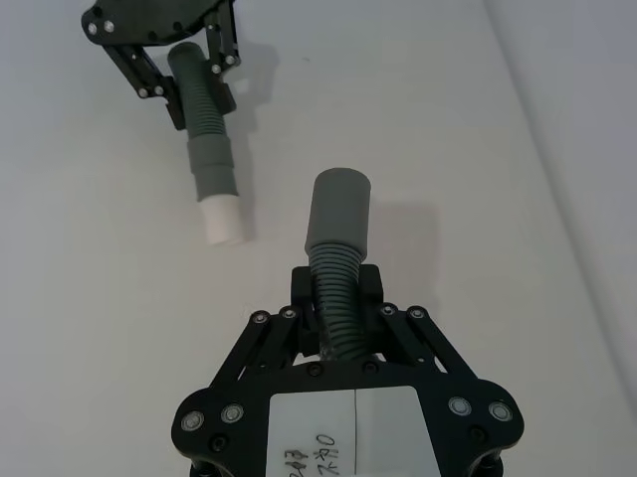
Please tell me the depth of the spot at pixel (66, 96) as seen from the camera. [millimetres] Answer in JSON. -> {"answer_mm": 284}
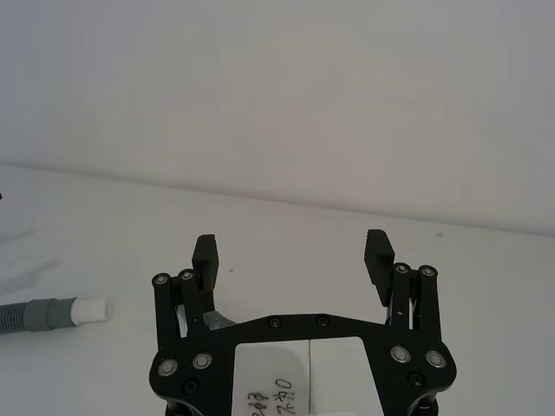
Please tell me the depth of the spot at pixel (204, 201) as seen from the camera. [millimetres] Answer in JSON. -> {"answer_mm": 484}
